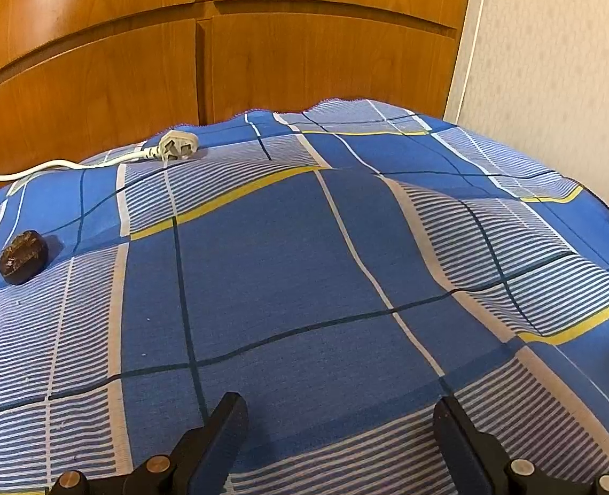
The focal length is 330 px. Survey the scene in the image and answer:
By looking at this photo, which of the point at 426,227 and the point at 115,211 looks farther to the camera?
the point at 115,211

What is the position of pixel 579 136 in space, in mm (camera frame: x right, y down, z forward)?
(332, -164, 288)

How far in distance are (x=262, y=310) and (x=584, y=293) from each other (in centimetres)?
18.7

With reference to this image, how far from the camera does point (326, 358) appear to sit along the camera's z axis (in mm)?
126

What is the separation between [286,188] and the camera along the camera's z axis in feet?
0.643

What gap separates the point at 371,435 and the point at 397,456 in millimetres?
12

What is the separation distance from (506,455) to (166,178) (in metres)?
0.235

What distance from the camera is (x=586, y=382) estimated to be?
0.097m

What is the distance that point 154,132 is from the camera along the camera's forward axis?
36.7cm

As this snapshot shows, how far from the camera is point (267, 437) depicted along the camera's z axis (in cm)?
9.8

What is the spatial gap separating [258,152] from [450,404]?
10.55 inches

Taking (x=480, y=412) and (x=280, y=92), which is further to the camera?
(x=280, y=92)

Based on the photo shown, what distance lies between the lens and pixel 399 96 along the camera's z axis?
1.521 ft

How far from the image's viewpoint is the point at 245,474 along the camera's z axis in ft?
0.285

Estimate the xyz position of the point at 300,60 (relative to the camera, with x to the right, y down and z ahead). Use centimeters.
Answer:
(-1.2, -24.8, 38.2)

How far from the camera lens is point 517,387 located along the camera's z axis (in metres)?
0.104

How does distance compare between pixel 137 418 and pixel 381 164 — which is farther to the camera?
pixel 381 164

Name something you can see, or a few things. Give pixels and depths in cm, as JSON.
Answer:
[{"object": "white plug", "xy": [179, 145], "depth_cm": 27.2}]
